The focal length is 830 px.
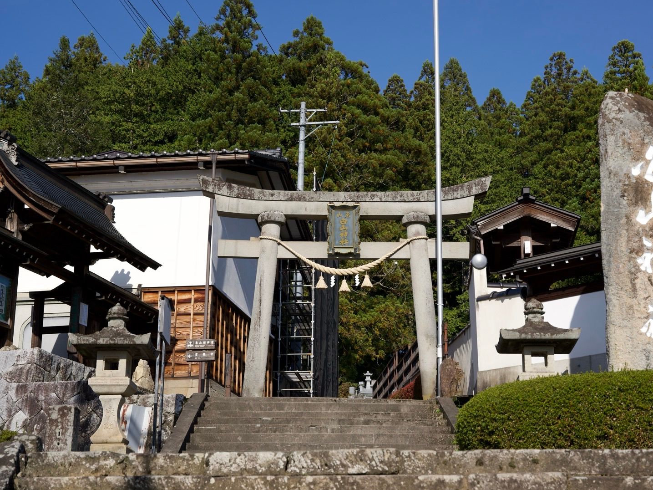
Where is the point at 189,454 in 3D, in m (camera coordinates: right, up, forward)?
(-1.12, -1.71, 6.85)

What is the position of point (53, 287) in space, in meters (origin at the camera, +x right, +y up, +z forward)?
(-7.58, -1.16, 23.25)

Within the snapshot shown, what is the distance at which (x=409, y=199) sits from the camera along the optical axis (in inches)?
750

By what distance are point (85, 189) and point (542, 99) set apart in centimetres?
2720

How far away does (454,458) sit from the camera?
6.81m

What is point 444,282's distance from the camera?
39306mm

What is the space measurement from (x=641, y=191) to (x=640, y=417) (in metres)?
3.69

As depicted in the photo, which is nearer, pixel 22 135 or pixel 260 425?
pixel 260 425

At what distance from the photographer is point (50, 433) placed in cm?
961

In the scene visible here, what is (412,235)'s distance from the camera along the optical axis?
18863mm

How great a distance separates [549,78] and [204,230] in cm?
3013

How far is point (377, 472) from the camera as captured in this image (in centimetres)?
666

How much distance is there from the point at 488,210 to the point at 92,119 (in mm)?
18967

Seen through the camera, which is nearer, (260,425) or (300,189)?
(260,425)

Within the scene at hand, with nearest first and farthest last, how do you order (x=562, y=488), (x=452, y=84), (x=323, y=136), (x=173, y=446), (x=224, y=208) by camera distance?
(x=562, y=488) → (x=173, y=446) → (x=224, y=208) → (x=323, y=136) → (x=452, y=84)

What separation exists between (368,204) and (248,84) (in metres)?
20.1

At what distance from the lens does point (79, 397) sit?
511 inches

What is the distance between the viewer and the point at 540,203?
1940cm

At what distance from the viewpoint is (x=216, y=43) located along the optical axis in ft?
130

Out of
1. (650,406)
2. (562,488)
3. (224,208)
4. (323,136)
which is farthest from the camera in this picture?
(323,136)

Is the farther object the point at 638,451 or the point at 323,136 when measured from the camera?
the point at 323,136

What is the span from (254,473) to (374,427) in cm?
710

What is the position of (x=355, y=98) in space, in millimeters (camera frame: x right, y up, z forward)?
(1288, 6589, 37308)
